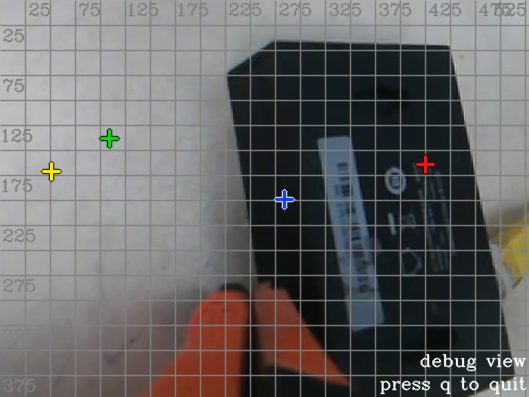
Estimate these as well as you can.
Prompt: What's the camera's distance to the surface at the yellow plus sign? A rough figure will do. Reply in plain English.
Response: The range from the camera to the surface at the yellow plus sign is 11 cm.

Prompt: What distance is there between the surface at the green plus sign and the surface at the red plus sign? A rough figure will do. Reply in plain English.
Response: Between the surface at the green plus sign and the surface at the red plus sign, the distance is 7 cm.

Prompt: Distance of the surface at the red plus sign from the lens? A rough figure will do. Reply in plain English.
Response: Looking through the camera, the surface at the red plus sign is about 13 cm away.

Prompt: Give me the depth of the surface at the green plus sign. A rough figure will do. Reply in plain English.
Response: The camera depth at the surface at the green plus sign is 12 cm.

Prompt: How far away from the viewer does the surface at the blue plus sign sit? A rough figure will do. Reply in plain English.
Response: From the viewpoint of this photo, the surface at the blue plus sign is 12 cm away.

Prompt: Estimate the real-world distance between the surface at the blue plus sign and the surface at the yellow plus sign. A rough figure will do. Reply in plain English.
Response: The vector from the surface at the blue plus sign to the surface at the yellow plus sign has a length of 5 cm.

